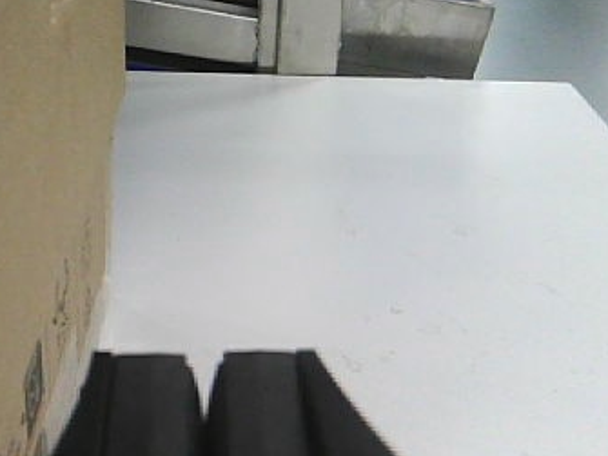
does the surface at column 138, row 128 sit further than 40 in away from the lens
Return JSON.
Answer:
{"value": false}
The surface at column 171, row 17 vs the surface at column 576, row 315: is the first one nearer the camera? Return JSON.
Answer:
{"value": false}
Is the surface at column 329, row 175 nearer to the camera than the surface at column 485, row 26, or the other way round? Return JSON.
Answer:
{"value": "surface at column 329, row 175"}
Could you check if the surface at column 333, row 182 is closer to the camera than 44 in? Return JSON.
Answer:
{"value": true}
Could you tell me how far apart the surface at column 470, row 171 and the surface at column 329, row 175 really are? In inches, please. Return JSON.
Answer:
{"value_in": 3.4}
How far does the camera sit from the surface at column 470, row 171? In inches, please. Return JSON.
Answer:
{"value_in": 22.0}
